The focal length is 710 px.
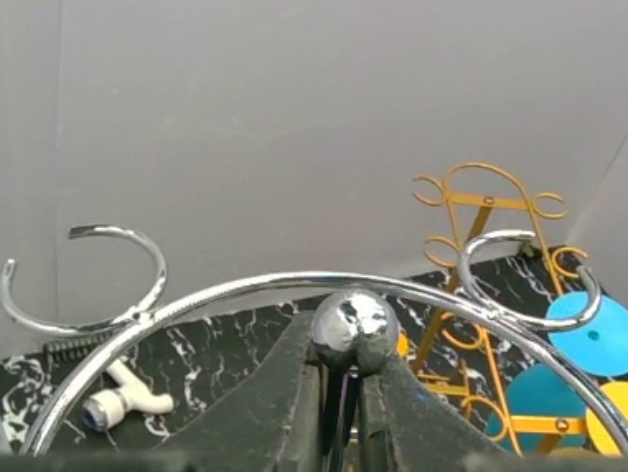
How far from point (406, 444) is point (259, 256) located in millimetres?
788

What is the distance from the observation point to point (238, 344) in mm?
875

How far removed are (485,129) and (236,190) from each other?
32.4 cm

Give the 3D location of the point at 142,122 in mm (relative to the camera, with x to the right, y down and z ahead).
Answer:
(-156, -103, 664)

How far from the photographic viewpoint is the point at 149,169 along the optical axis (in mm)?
705

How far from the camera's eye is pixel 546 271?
1.11m

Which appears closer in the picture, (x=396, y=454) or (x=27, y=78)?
(x=396, y=454)

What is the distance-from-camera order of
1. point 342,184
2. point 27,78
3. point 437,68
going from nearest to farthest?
point 27,78 → point 437,68 → point 342,184

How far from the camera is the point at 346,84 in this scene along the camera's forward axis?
73.4 cm

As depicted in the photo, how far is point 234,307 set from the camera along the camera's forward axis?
917mm

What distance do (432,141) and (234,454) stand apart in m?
0.80

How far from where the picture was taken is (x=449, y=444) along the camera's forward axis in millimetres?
81

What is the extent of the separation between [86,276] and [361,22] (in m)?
0.39

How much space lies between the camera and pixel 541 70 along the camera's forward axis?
842 mm

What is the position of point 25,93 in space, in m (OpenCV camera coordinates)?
(-0.235, -0.117, 0.598)

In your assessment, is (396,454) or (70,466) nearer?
(70,466)

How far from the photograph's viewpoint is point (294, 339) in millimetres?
129

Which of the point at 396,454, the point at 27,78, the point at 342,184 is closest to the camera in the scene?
the point at 396,454

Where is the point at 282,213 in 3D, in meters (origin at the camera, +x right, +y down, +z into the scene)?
(-0.034, -0.025, 0.829)

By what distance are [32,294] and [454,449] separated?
74.0cm

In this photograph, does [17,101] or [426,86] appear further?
[426,86]

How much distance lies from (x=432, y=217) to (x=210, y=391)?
14.66 inches

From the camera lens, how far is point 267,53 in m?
0.67
